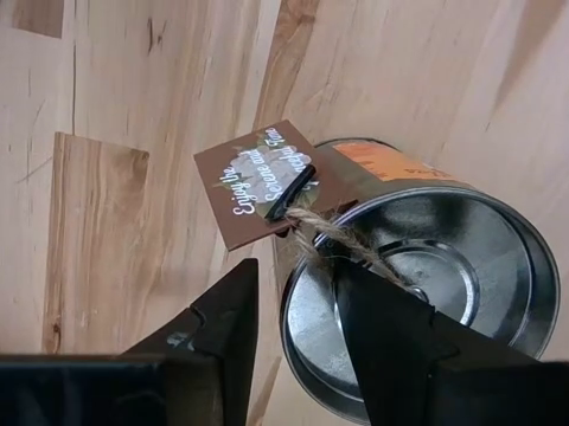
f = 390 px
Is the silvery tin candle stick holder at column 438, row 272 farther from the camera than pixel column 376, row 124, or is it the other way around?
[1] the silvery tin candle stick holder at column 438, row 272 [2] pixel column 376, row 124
[2] pixel column 376, row 124
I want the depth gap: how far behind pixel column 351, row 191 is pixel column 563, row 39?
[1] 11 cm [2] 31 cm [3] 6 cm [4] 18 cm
[3] 6 cm
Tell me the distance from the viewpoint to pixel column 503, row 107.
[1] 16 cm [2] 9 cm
[1] 16 cm
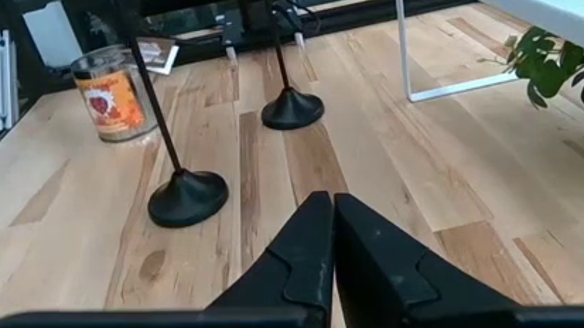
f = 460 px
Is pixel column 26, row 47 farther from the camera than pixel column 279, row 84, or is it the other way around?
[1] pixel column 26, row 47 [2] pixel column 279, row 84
[1] pixel column 26, row 47
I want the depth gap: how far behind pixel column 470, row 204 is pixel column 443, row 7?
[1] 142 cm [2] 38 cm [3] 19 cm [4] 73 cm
[2] 38 cm
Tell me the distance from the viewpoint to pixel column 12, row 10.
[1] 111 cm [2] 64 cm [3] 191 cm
[2] 64 cm
